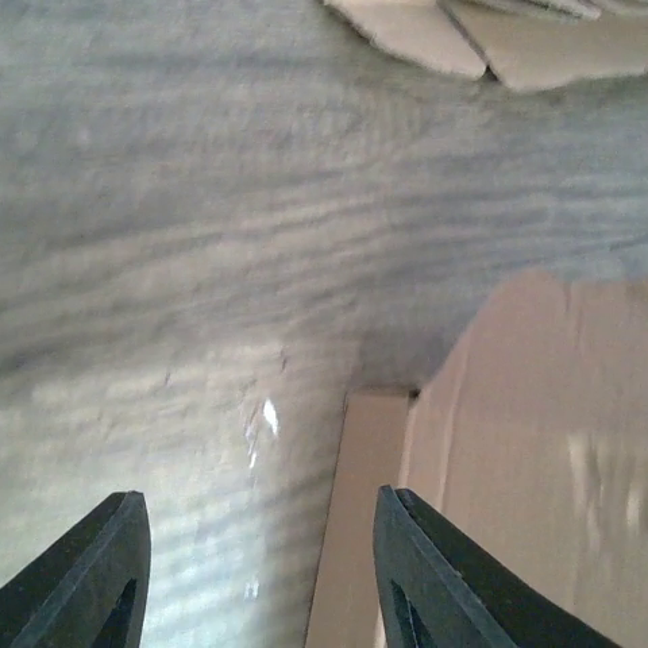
[INFO] forward gap from fingertips along the gripper's pointing direction to the box at x=543, y=439 (centimeters): 4.2
[INFO] the box at x=543, y=439 side relative to gripper (left/right): right
